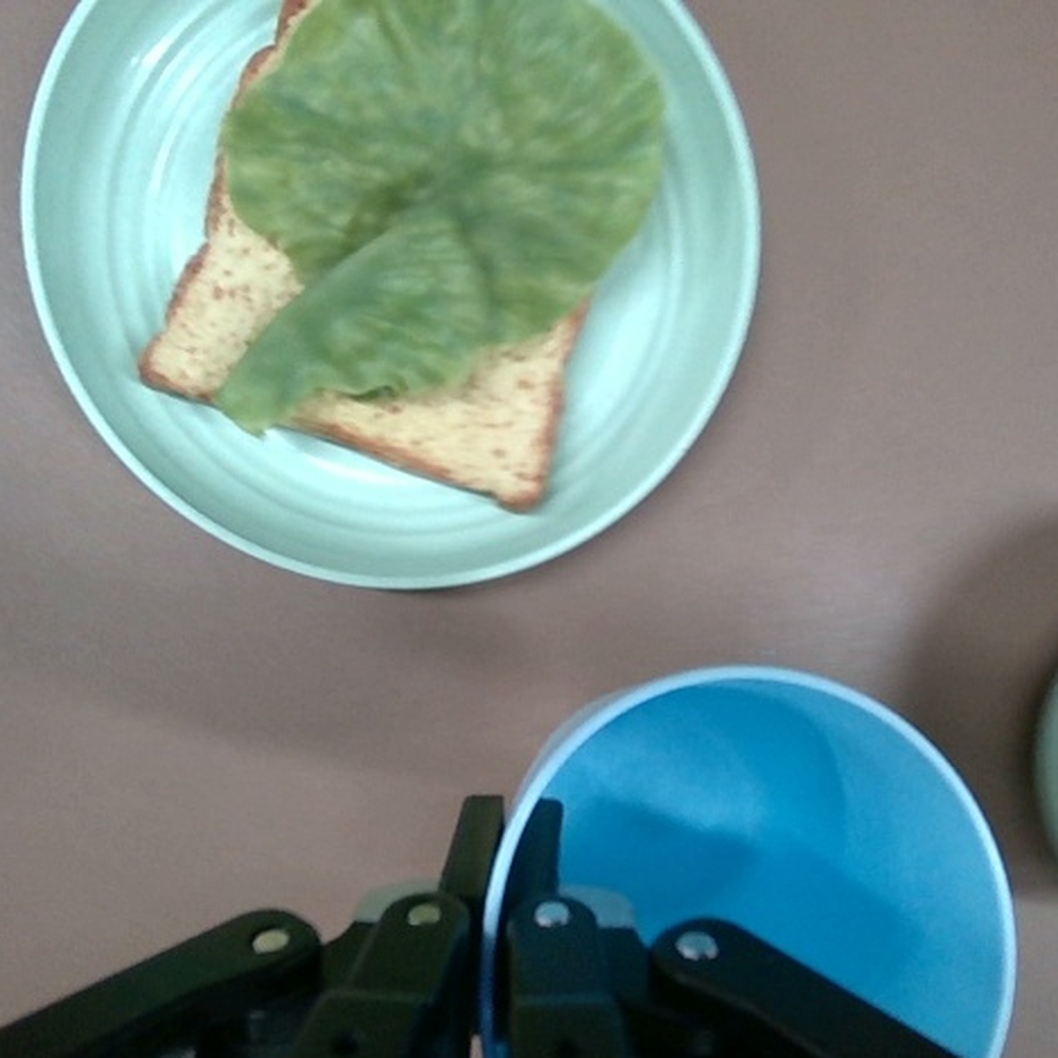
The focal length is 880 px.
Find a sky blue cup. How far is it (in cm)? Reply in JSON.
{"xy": [765, 799], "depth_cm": 18.2}
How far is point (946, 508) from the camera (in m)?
0.289
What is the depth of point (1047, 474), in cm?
29.3
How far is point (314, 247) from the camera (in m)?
0.233
